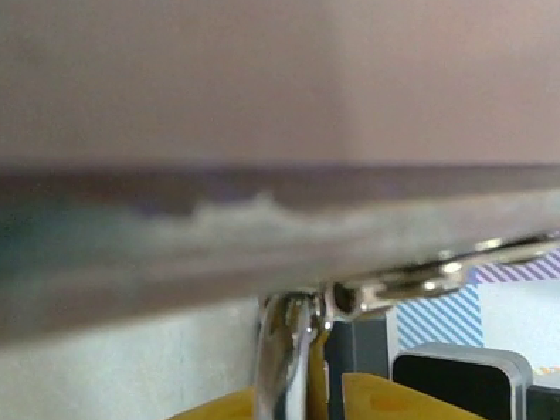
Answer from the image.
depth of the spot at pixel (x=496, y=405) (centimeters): 17.4
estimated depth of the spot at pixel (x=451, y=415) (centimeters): 7.4
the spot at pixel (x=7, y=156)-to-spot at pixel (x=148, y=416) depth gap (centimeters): 22.4
